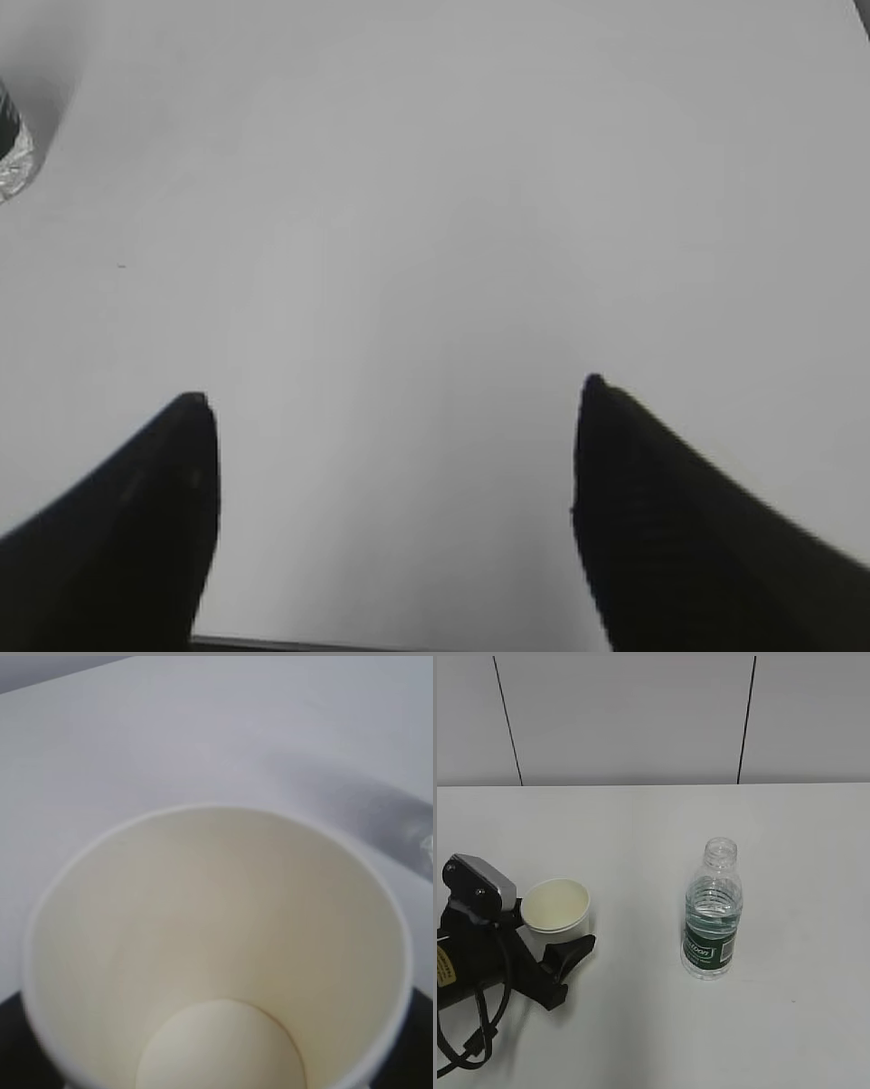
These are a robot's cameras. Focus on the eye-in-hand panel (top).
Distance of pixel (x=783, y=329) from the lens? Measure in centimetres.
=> The depth is 39 cm.
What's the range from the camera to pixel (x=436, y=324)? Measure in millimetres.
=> 381 mm or so.
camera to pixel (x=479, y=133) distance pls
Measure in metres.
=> About 0.45 m from the camera.
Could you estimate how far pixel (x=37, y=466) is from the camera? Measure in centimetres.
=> 33 cm.
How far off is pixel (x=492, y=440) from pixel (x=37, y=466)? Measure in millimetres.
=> They're about 192 mm apart.
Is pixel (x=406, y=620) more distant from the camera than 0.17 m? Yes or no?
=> yes
